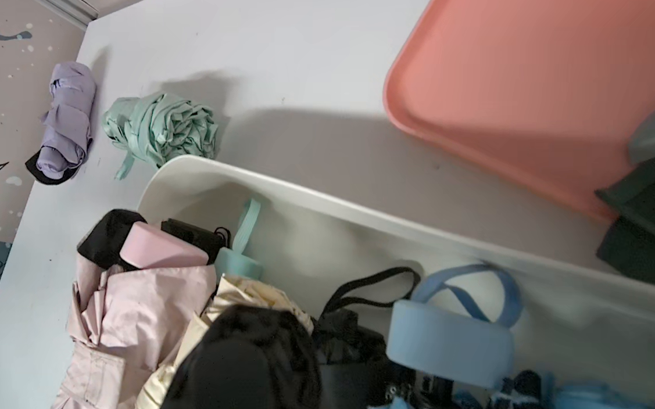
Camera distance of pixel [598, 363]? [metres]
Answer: About 0.204 metres
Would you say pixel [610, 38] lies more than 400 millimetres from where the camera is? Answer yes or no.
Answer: No
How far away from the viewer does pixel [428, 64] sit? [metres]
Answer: About 0.279 metres
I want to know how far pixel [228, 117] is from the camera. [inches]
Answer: About 14.9 inches
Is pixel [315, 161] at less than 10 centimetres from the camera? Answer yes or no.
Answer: No
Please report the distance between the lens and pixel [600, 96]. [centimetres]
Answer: About 23.0 centimetres
